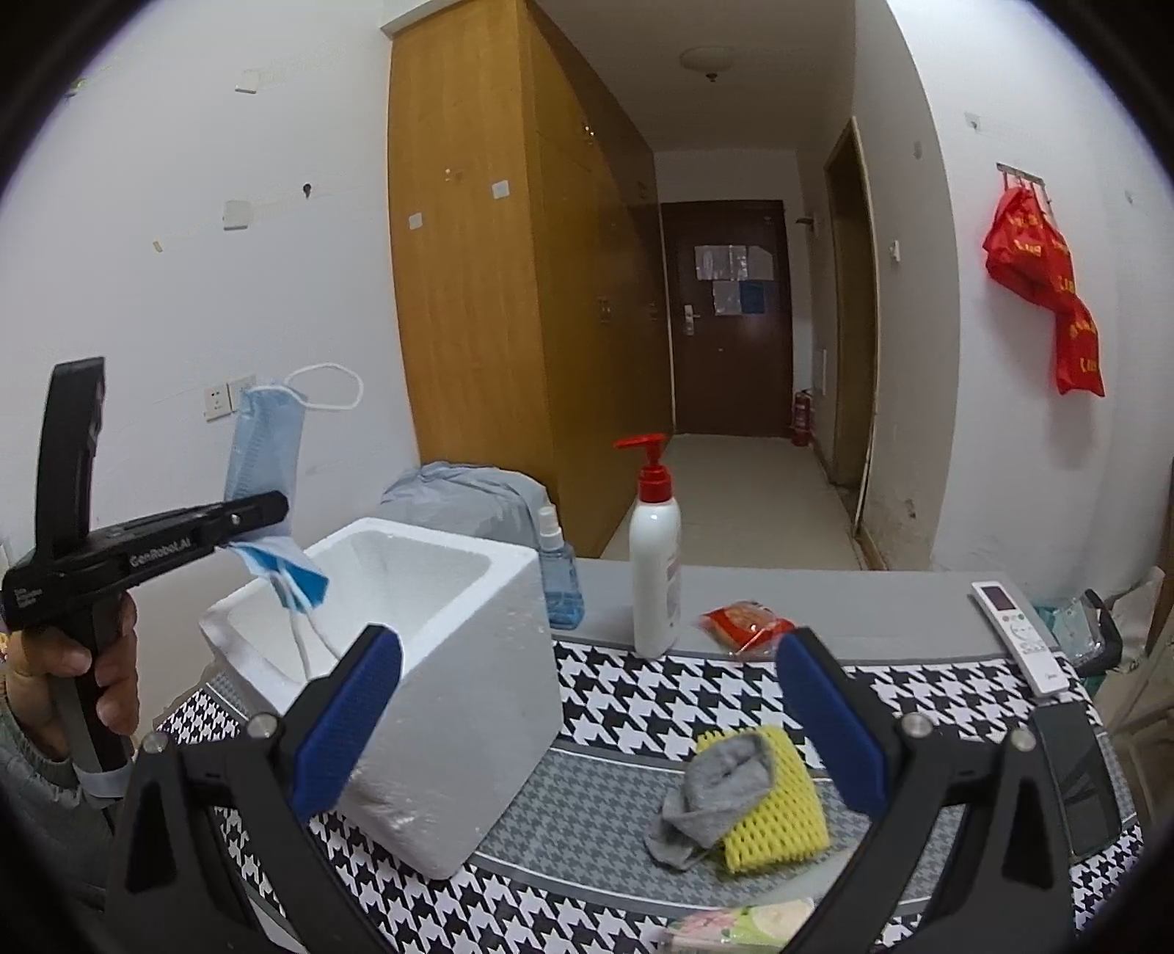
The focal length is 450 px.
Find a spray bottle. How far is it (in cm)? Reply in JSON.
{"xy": [654, 534], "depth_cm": 35.3}
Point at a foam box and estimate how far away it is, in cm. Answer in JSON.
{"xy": [470, 720], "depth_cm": 21.8}
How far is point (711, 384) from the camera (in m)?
3.666
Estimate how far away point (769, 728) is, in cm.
27.8
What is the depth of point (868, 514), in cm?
181.7
